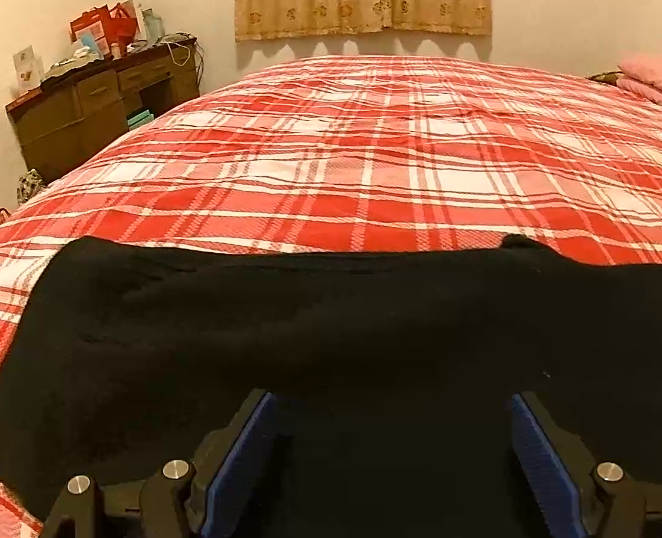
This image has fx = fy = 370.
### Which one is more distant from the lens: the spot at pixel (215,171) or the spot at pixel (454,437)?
spot at pixel (215,171)

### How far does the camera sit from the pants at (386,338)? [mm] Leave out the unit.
132

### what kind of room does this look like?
a bedroom

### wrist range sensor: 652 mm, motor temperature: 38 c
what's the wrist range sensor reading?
the wrist range sensor reads 652 mm.

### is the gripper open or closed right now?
it's open

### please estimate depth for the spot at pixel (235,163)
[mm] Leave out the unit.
328

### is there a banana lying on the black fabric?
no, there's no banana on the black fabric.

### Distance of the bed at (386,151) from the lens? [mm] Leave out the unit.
343

